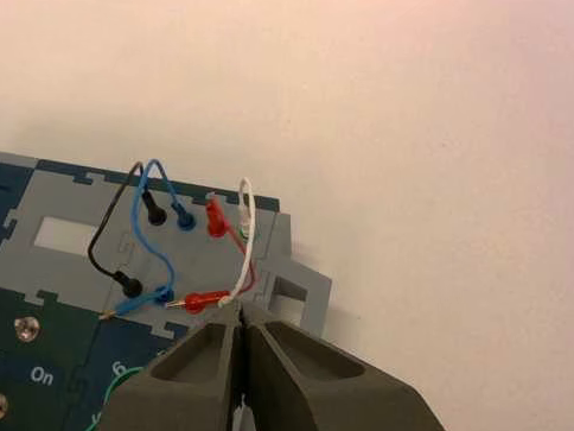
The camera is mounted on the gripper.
Tell me how far into the scene the red plug located at <199, 299> sits, measured from the camera. Report lengths in mm. Return JSON.
Answer:
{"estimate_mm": 318}
Give a pixel on a blue plug, and its distance along the optical axis in mm. Return JSON.
Answer:
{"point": [134, 302], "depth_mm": 315}
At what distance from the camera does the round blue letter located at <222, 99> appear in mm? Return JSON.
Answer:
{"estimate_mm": null}
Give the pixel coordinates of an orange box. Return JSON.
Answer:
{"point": null}
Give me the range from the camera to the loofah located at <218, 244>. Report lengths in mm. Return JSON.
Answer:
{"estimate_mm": null}
